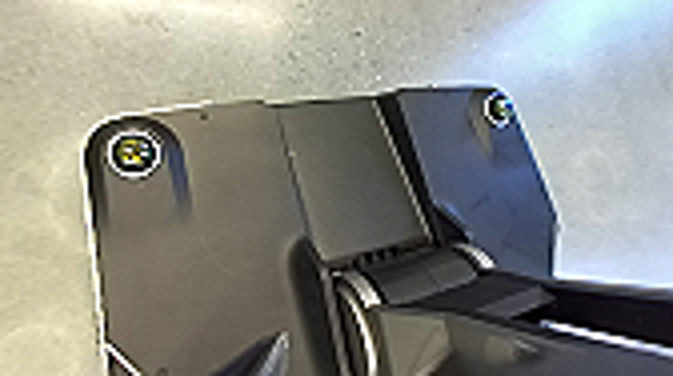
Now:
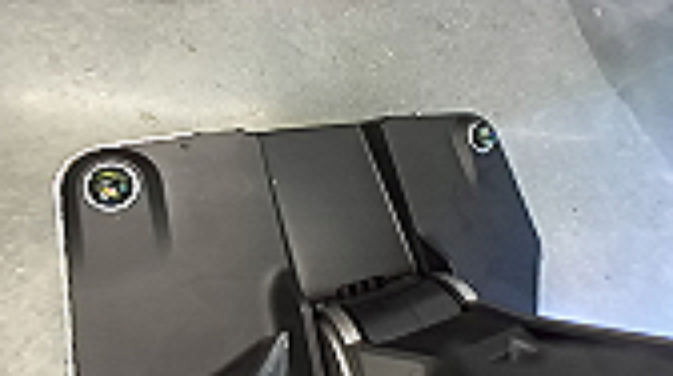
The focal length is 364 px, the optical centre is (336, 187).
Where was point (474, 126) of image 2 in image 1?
[490, 97]
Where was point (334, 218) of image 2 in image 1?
[350, 189]
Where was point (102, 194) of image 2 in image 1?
[125, 161]
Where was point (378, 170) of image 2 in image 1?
[394, 143]
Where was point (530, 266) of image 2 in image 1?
[546, 237]
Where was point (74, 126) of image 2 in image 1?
[90, 102]
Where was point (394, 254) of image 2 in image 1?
[410, 225]
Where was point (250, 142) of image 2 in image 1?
[268, 113]
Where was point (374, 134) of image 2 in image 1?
[390, 106]
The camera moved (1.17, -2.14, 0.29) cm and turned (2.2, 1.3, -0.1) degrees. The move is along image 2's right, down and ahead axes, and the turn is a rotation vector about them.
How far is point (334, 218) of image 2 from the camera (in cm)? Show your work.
In image 1: (350, 189)
Lens distortion: small
With the camera's turn undone = (350, 189) rotated by (-2.2, -1.3, 0.1) degrees = (342, 203)
Disparity in y = 203 - 218 = -15 px
Pixels from centre = 203 - 187 = 16 px
Depth = (focal length × move down - pixels from centre × move ahead) / disparity = (364 × (-2.14) - 16 × 0.29) / (-15) = (-778.96 - 4.64) / (-15) = -783.6 / (-15) = 52.2 cm
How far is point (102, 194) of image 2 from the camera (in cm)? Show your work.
In image 1: (125, 161)
Lens distortion: small
With the camera's turn undone = (125, 161) rotated by (-2.2, -1.3, 0.1) degrees = (114, 174)
Disparity in y = 174 - 194 = -20 px
Pixels from centre = 174 - 187 = -13 px
Depth = (focal length × move down - pixels from centre × move ahead) / disparity = (364 × (-2.14) - (-13) × 0.29) / (-20) = (-778.96 - (-3.77)) / (-20) = -775.19 / (-20) = 38.8 cm
